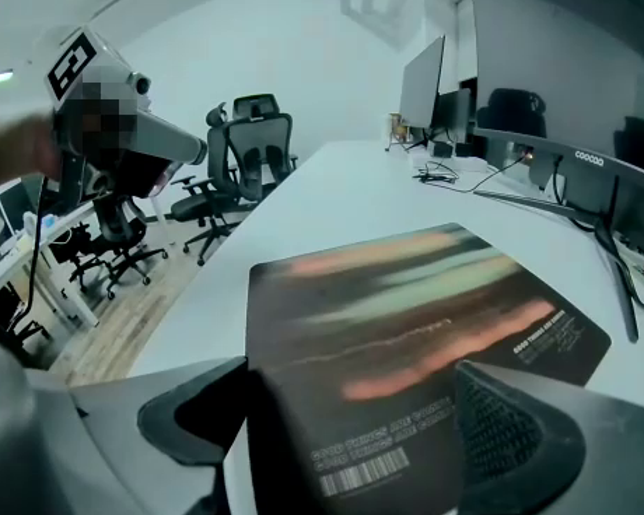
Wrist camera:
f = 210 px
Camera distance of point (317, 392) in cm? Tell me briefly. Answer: Roughly 9.8 cm from the viewpoint.
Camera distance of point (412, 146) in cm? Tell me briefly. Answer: Roughly 89.1 cm from the viewpoint.
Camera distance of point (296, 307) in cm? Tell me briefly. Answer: Roughly 15.2 cm from the viewpoint.
